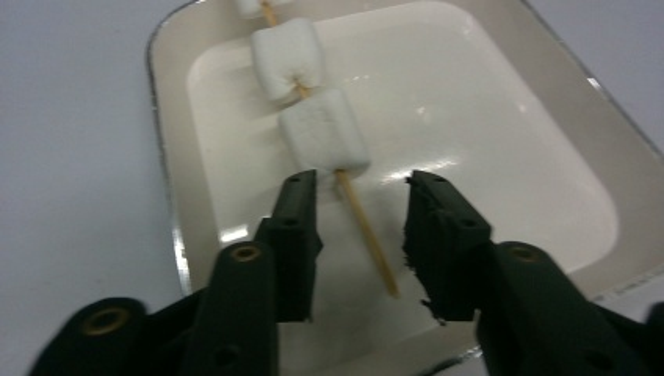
Input: What depth does the camera see point 523,141 at? A rough figure will do.
Output: 13 centimeters
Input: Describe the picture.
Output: A black two-fingered gripper is positioned over a thin wooden stick threaded with white marshmallow-like pieces, lying in a shallow white tray with a dark rim.
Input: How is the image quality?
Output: Slightly blurry and grainy
Input: distance camera the shallow white tray located at 498,135
A rough figure will do.
Output: 13 centimeters
Input: The shallow white tray located at 498,135 and the wooden skewer located at 368,235: distance? A rough figure will do.
Output: 7 centimeters
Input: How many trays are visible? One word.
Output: One
